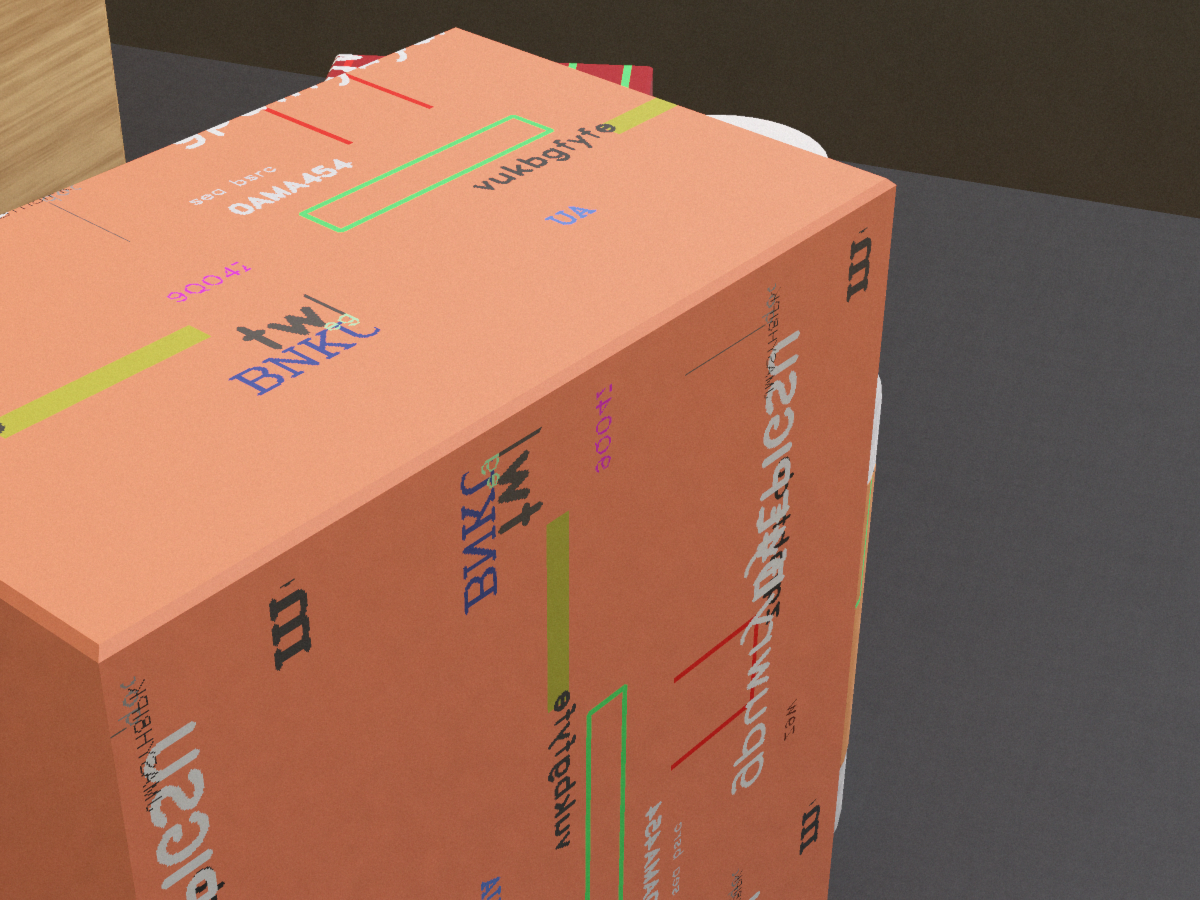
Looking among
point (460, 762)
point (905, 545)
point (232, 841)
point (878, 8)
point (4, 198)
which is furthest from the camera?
point (878, 8)

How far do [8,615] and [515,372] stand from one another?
1.91 inches

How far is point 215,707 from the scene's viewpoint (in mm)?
159

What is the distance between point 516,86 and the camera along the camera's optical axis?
230 millimetres

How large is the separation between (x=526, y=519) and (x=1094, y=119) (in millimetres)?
732

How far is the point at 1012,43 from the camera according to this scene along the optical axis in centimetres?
86.3

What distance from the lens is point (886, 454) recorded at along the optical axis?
450 mm

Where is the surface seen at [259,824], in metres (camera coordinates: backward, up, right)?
(-0.169, -0.031, -0.028)

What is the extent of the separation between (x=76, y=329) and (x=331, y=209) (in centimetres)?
3.1

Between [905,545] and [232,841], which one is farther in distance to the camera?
[905,545]

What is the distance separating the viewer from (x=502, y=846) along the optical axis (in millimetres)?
200

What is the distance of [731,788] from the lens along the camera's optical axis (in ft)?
0.769

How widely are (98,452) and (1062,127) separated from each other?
75.7 centimetres

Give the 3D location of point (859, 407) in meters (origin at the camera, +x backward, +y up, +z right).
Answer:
(-0.224, 0.005, 0.028)

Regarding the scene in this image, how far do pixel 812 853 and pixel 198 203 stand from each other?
114mm

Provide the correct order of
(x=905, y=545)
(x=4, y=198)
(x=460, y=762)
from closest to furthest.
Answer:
(x=460, y=762) < (x=905, y=545) < (x=4, y=198)

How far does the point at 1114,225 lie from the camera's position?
541mm

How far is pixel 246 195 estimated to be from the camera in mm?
207

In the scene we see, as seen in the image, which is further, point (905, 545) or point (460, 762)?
point (905, 545)

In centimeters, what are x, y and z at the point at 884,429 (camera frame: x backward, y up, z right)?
(-45.8, 0.5, 6.3)

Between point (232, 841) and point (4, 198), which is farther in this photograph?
point (4, 198)

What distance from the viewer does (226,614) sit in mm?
156

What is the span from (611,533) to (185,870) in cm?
5.2
